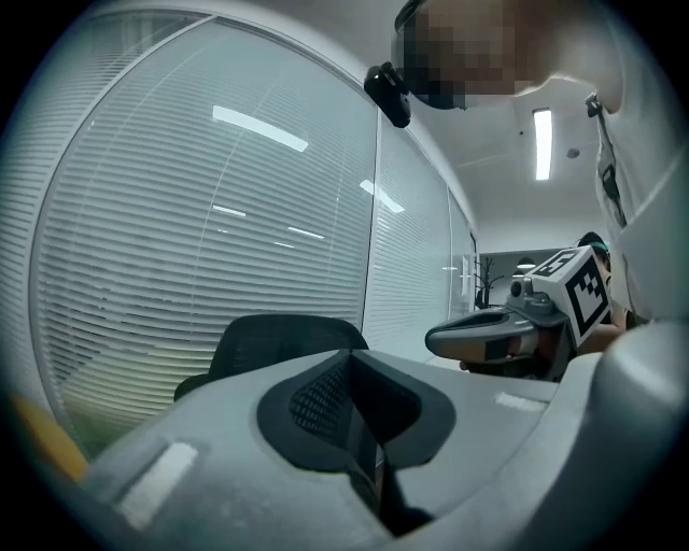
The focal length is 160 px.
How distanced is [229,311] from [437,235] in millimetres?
1296

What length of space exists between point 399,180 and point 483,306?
1754 mm

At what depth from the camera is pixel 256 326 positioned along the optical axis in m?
0.299

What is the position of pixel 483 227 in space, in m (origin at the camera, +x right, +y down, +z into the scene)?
(2.683, -0.902, 2.546)

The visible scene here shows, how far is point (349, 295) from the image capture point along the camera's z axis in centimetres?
58.1

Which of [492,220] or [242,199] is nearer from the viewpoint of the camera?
[242,199]

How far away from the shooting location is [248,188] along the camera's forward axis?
0.368 metres

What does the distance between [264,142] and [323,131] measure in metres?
0.257

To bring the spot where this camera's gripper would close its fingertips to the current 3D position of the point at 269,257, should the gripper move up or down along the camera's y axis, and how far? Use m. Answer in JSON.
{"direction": "up", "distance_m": 0.097}

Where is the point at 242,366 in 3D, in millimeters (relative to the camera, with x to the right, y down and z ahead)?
(-198, 178, 257)

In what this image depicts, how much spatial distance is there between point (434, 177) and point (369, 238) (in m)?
1.080

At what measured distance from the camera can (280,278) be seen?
430 mm

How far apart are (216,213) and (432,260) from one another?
1143 mm

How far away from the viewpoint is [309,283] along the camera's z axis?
486mm

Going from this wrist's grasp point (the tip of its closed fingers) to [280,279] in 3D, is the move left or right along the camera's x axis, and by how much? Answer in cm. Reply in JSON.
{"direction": "left", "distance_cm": 18.9}

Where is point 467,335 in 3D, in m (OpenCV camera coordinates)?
(0.103, 0.052, 0.114)

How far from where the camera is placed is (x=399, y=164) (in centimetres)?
81.6

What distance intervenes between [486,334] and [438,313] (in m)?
1.197

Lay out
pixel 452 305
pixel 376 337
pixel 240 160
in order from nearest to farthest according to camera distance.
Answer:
pixel 240 160
pixel 376 337
pixel 452 305

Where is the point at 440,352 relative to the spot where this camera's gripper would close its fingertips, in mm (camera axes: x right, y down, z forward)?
(81, 21, 22)

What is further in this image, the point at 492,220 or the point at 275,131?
the point at 492,220

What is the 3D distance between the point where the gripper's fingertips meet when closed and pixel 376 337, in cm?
59.5

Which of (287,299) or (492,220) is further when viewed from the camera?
(492,220)

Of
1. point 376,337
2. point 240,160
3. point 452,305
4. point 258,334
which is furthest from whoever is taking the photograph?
point 452,305

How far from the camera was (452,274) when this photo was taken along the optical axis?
1340 mm

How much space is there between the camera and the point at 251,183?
37.2 cm

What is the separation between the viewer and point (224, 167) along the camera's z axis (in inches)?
12.68
